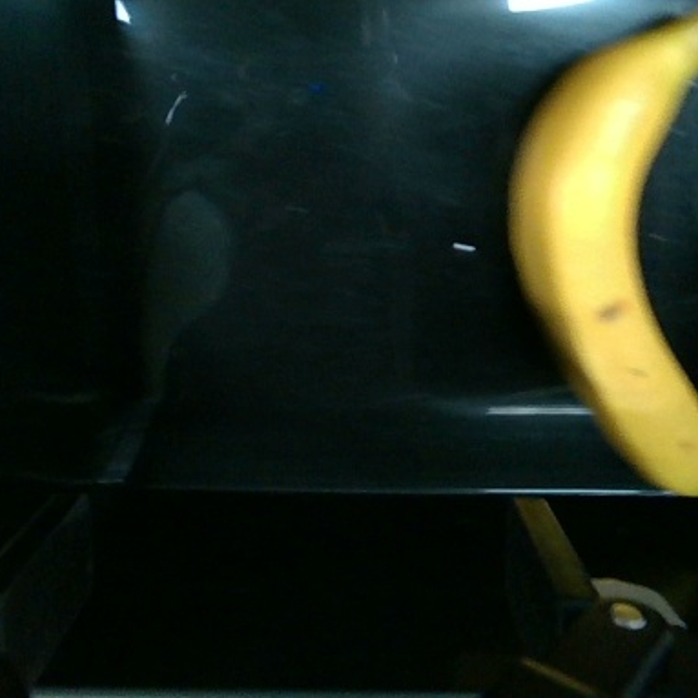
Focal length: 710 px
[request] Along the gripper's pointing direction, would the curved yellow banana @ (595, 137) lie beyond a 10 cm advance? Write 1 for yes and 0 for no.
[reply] 0
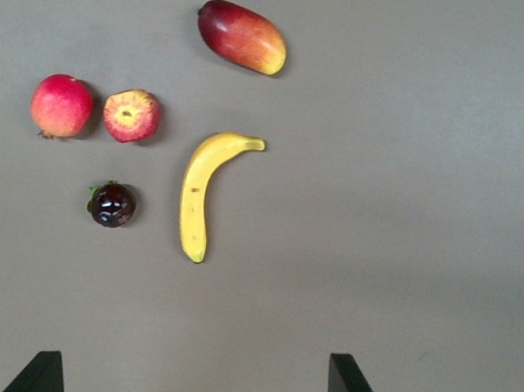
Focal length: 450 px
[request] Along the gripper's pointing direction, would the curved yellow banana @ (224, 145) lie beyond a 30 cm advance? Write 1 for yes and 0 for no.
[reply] 1
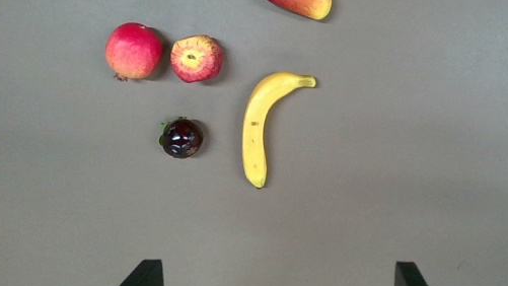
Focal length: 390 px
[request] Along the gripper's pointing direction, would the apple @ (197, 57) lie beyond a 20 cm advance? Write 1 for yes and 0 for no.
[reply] 1
